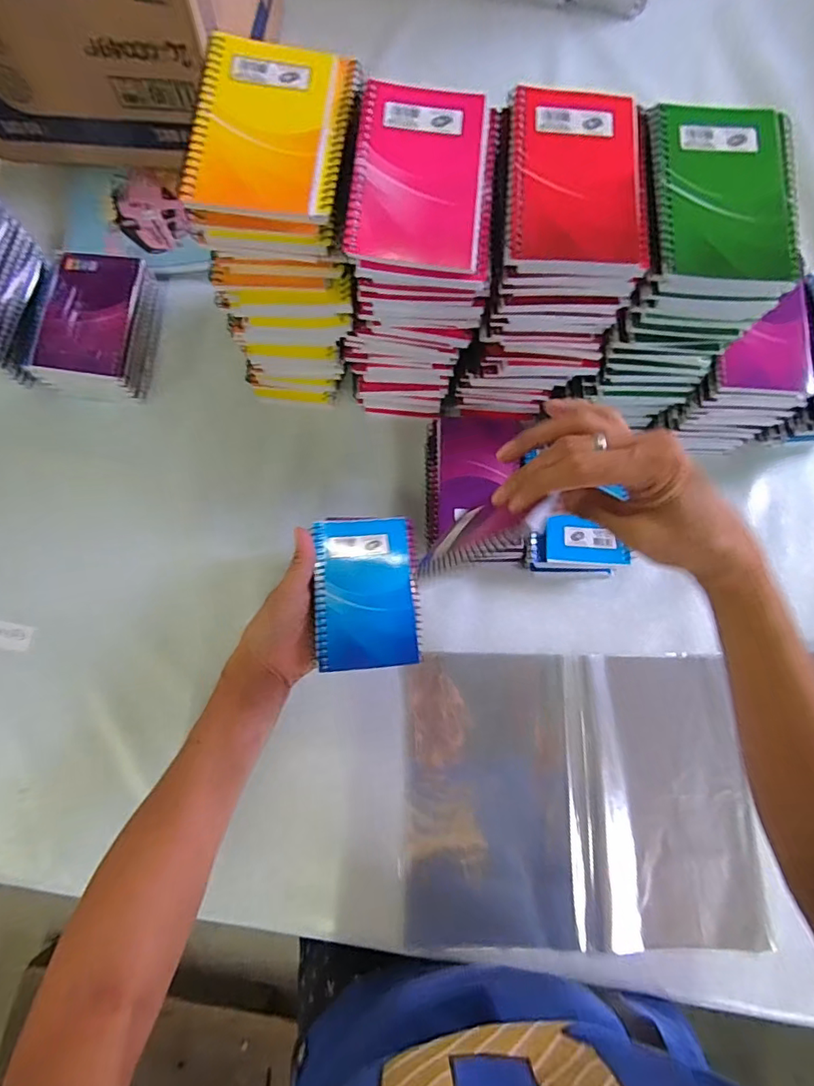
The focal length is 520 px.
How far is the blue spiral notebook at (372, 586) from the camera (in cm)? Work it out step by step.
Edge pixels: (363, 518), (363, 670)
Actual size ≈ 12.8 cm
Apparent size = 670 − 518 = 152 px
Depth = focal length × actual size / apparent size = 520 × 12.8 / 152 = 43.8 cm
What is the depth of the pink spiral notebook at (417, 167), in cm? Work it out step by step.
Edge pixels: (431, 88), (408, 268)
Actual size ≈ 11.6 cm
Apparent size = √((431 − 408)² + (268 − 88)²) = 181 px
Depth = focal length × actual size / apparent size = 520 × 11.6 / 181 = 33.3 cm
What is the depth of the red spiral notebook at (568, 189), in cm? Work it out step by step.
Edge pixels: (572, 89), (572, 264)
Actual size ≈ 11.3 cm
Apparent size = 264 − 89 = 175 px
Depth = focal length × actual size / apparent size = 520 × 11.3 / 175 = 33.6 cm
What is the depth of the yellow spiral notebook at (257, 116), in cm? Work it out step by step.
Edge pixels: (285, 45), (250, 217)
Actual size ≈ 11.4 cm
Apparent size = √((285 − 250)² + (217 − 45)²) = 176 px
Depth = focal length × actual size / apparent size = 520 × 11.4 / 176 = 33.7 cm
